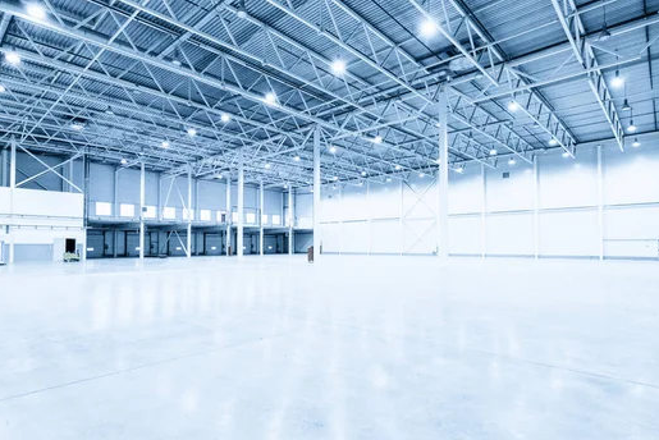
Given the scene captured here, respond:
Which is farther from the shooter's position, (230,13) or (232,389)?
(230,13)

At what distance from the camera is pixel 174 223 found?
124ft

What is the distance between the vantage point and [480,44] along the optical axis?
14.8 m

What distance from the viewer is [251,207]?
153 feet

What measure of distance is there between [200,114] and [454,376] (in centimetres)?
2365

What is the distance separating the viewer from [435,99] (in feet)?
62.9

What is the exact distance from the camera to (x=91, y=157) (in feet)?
114

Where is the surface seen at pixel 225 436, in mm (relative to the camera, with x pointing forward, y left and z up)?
(2380, 629, -1328)

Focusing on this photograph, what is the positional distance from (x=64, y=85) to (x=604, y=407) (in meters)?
24.2

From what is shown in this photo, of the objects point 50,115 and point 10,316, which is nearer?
point 10,316

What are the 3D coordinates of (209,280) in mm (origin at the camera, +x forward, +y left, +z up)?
(12840, 3955, -2012)

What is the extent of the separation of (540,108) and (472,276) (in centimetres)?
1312

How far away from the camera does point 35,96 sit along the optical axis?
2101 cm

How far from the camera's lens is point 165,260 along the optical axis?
105 ft

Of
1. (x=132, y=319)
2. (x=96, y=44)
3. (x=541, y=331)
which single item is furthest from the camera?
(x=96, y=44)

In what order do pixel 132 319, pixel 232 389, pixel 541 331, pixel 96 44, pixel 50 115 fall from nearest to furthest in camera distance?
pixel 232 389, pixel 541 331, pixel 132 319, pixel 96 44, pixel 50 115

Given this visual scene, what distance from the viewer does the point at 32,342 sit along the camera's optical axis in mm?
4832

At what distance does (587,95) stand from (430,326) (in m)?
20.6

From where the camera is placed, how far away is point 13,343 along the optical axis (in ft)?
15.7

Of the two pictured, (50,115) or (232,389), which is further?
(50,115)

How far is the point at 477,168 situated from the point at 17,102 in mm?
32015

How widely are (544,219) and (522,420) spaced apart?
3078 centimetres

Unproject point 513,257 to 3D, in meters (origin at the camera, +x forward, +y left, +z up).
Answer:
(29.98, -14.95, -3.06)
